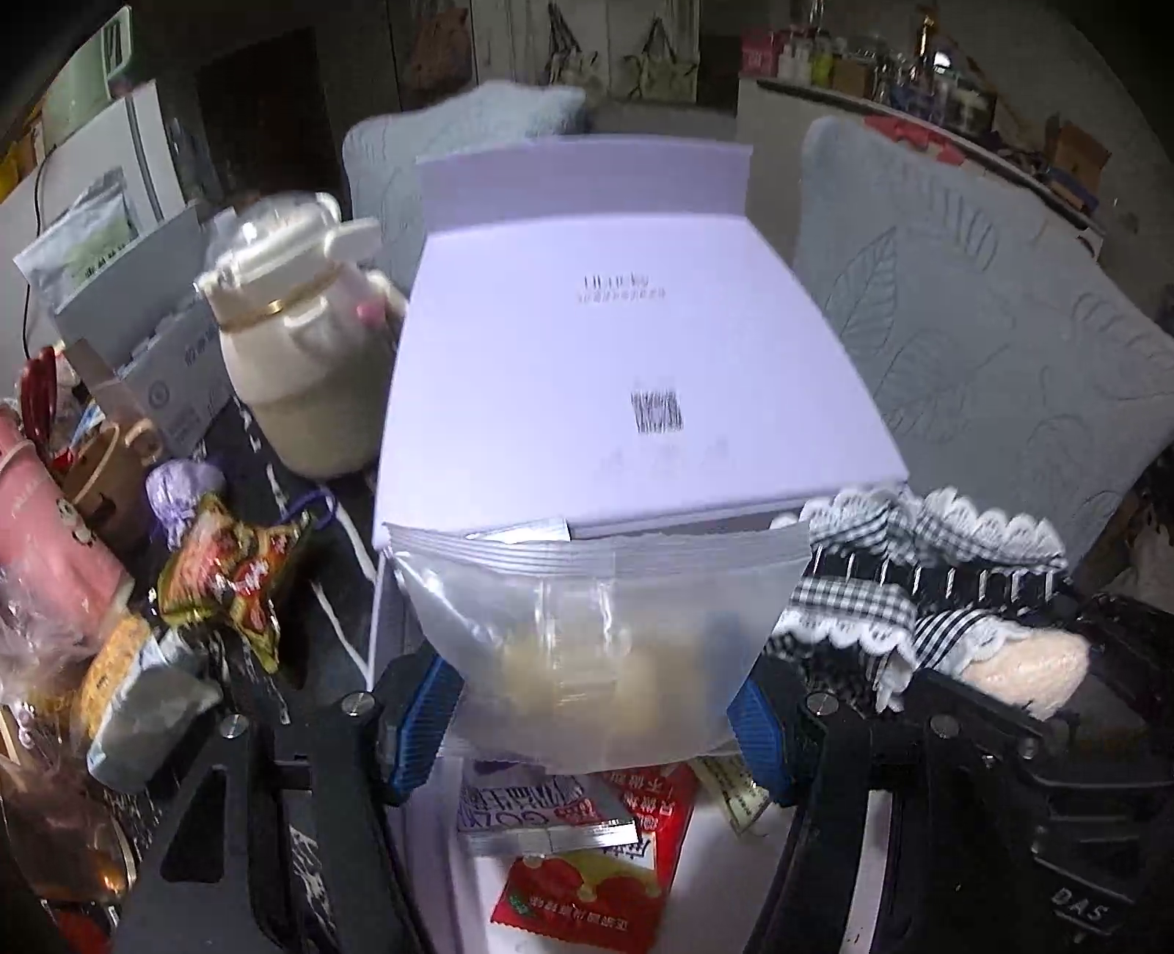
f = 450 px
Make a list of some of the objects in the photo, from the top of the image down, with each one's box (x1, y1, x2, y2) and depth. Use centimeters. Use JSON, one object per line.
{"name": "light blue chair", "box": [343, 81, 586, 294], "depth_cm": 39.6}
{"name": "white cardboard box", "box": [374, 136, 907, 548], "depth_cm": 19.7}
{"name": "white thermos jug", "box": [197, 194, 406, 479], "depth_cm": 17.3}
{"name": "black white gingham scrunchie", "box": [766, 489, 1067, 710], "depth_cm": 10.3}
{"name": "gold red snack wrapper", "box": [158, 493, 311, 673], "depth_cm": 17.0}
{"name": "silver purple snack packet", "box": [456, 761, 638, 856], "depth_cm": 12.1}

